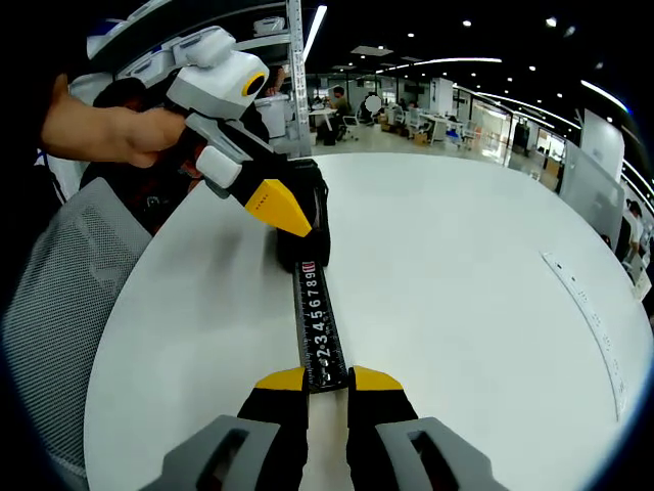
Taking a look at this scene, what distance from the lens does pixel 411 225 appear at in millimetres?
251

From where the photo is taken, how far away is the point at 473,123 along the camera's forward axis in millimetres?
3541

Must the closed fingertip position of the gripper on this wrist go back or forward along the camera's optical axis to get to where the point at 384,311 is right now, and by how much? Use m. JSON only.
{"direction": "forward", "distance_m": 0.038}

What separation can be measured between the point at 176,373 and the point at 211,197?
0.336m

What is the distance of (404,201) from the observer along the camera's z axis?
30.1 centimetres

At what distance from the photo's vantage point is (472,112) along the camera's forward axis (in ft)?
11.218

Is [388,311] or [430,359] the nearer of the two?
[430,359]

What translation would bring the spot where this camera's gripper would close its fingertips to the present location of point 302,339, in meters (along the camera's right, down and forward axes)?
(-0.021, -0.013, 0.003)

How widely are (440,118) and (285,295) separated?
5158 mm

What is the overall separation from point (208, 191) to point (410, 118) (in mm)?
5011

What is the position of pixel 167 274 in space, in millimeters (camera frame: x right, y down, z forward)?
(-195, 16, 206)

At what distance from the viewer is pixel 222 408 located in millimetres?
106

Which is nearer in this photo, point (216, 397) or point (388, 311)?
point (216, 397)

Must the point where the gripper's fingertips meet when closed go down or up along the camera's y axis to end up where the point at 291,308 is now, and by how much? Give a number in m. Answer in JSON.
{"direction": "up", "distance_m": 0.024}

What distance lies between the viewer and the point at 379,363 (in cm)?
13.1

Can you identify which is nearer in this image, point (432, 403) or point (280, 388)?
point (280, 388)

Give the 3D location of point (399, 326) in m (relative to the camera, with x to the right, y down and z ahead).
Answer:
(0.052, 0.049, 0.152)

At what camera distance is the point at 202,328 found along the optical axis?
154 mm

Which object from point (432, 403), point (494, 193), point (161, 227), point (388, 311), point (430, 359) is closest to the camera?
point (432, 403)

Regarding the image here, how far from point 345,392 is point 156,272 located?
0.837ft

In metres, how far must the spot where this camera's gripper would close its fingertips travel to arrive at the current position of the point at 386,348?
0.039

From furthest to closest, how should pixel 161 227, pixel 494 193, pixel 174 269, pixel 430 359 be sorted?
pixel 494 193
pixel 161 227
pixel 174 269
pixel 430 359

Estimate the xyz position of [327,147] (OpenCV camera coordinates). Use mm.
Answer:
(-41, -2092, 3610)

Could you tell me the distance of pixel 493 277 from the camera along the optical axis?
7.07 inches

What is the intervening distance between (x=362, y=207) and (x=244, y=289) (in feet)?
0.616

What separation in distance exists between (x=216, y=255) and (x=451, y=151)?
4602 millimetres

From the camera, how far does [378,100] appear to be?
4.206 meters
